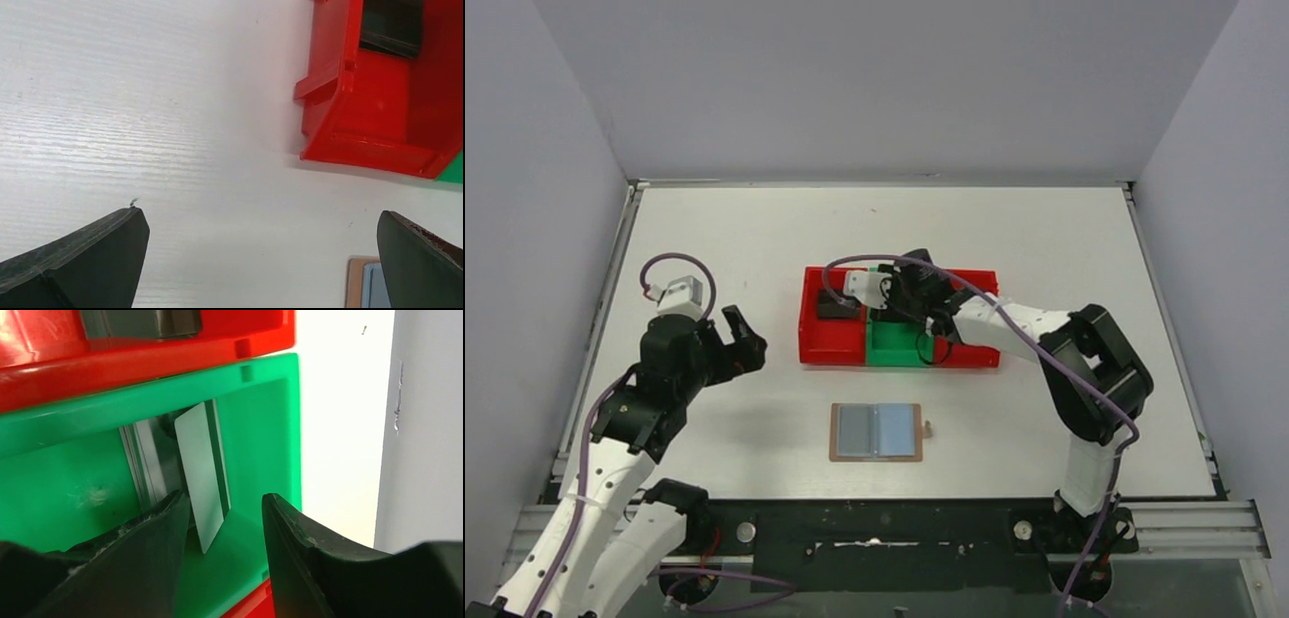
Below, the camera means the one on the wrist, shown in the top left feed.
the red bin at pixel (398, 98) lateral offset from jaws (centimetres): 11.2 right
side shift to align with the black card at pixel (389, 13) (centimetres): 10.0 right
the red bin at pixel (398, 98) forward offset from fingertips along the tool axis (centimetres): 20.0
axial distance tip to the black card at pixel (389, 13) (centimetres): 24.3
